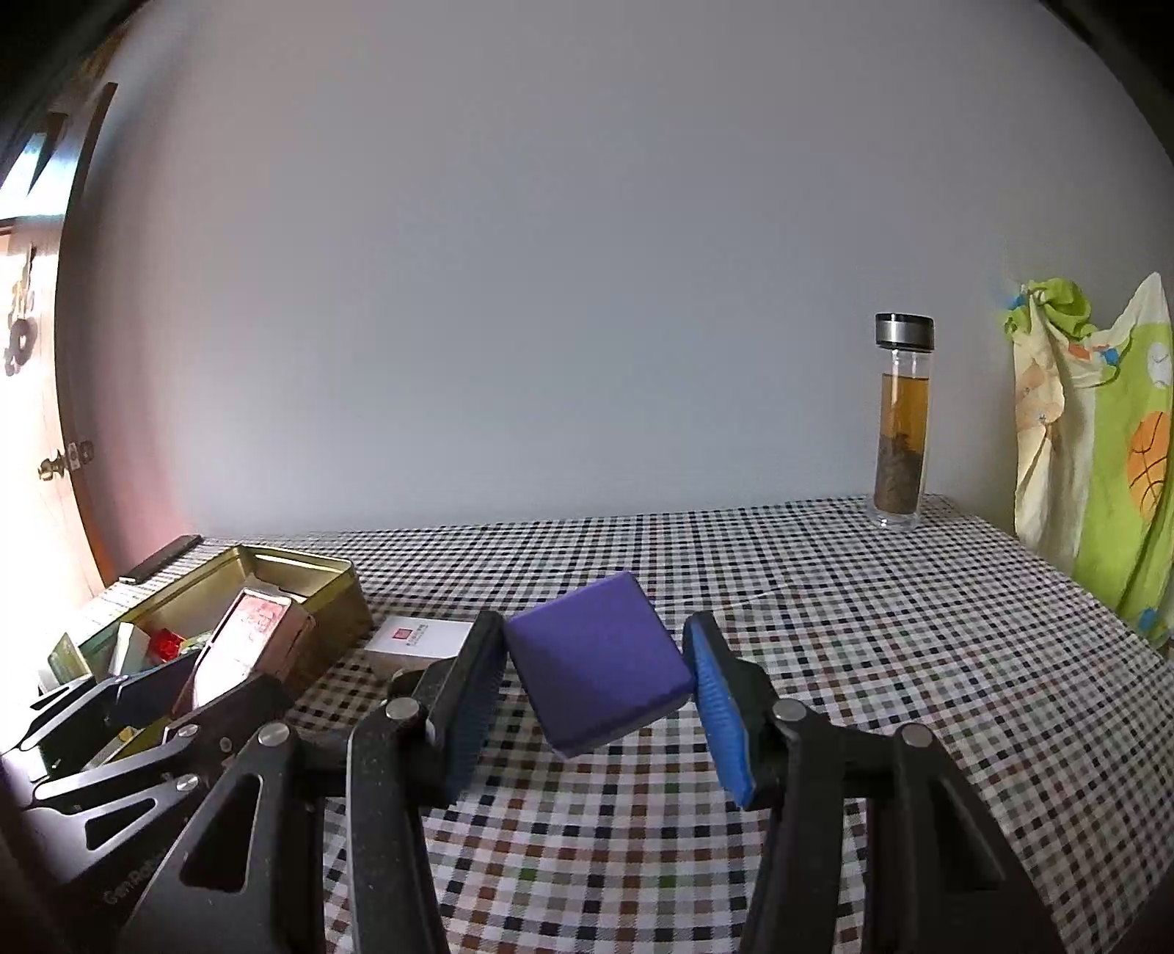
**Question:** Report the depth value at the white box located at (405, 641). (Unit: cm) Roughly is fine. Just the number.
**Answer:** 25

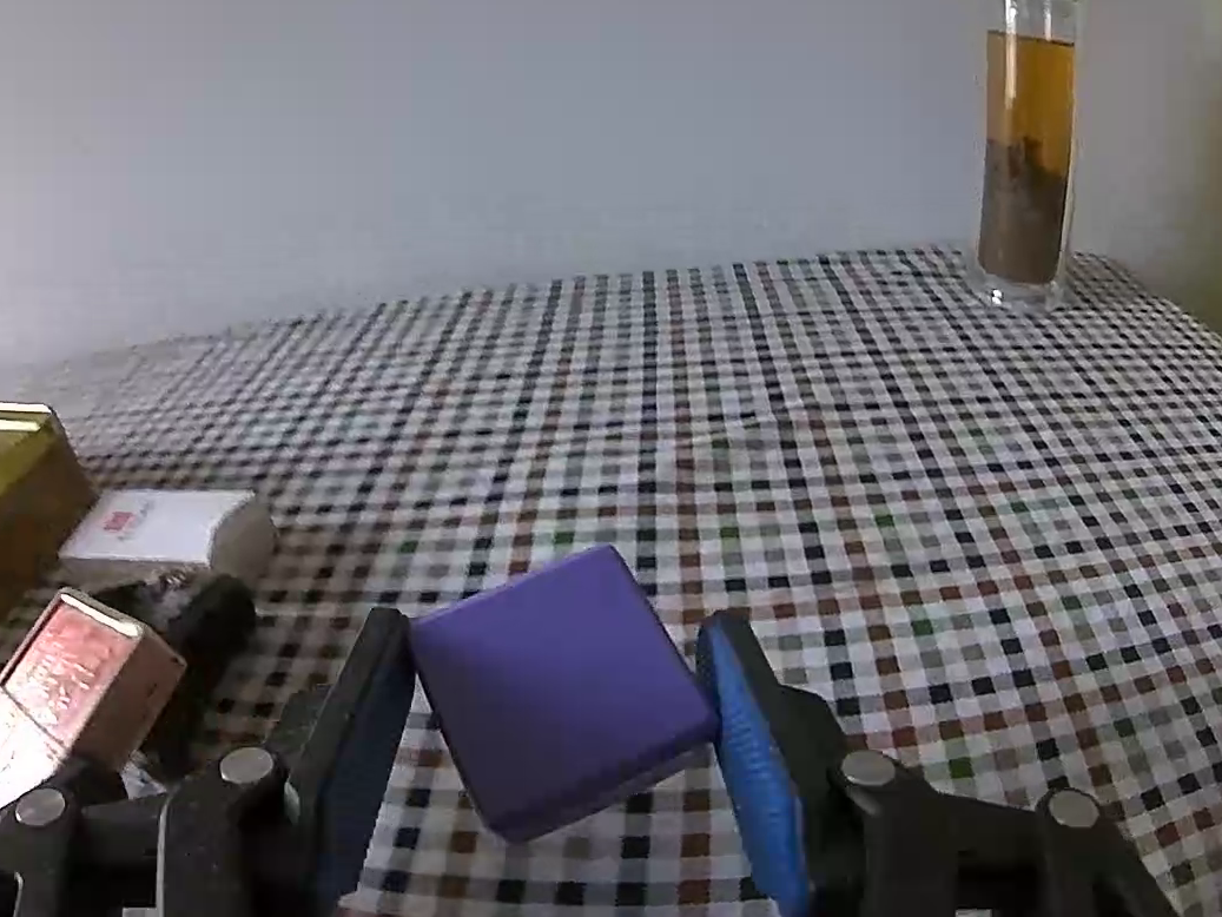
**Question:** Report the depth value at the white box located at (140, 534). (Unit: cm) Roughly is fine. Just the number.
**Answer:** 22

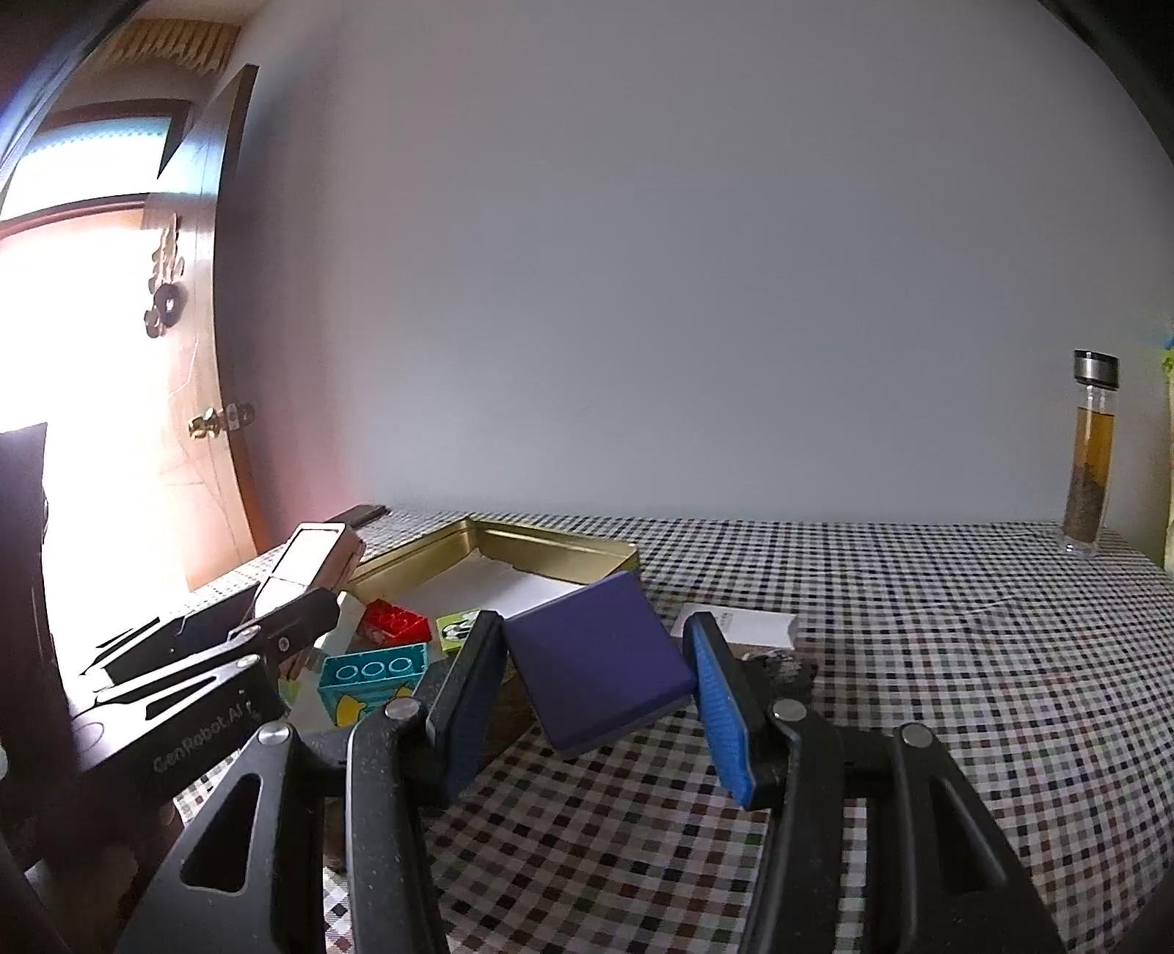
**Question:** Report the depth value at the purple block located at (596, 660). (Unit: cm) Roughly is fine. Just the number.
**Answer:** 10

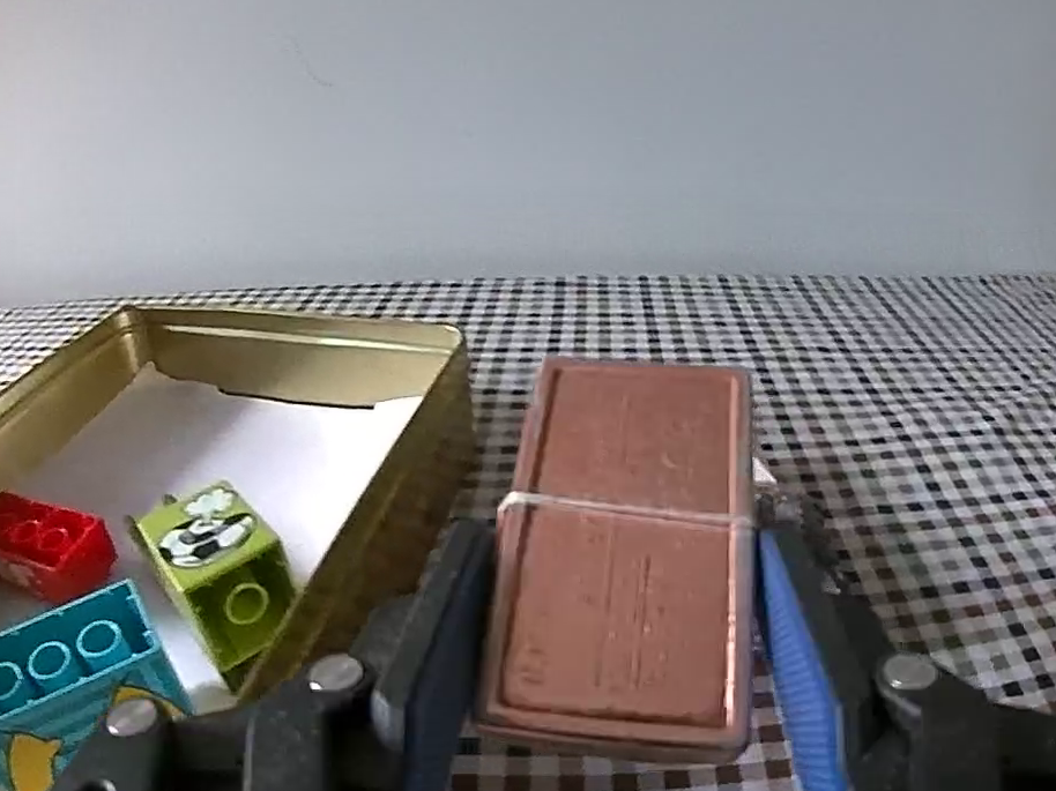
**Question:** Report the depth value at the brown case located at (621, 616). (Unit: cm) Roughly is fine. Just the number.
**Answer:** 10

